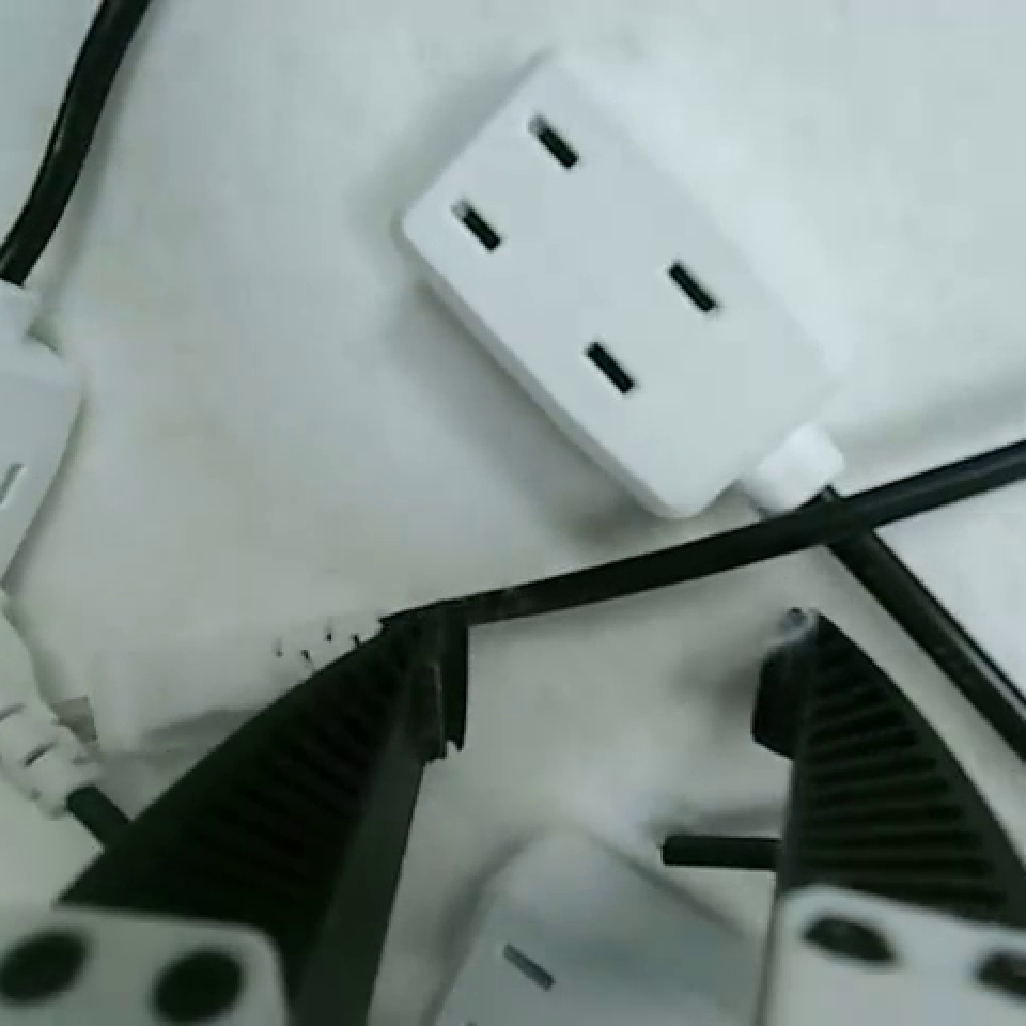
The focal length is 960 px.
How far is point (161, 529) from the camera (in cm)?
14.3
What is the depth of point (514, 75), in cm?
12.5
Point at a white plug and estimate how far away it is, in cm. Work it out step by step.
Position in the image: (580, 261)
Endpoints: (470, 146), (803, 499)
Apparent size = √((803 − 470)² + (499 − 146)²) = 485 px
Real size ≈ 5.7 cm
Distance = focal length × real size / apparent size = 960 × 5.7 / 485 = 11.3 cm
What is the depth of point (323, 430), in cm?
13.5
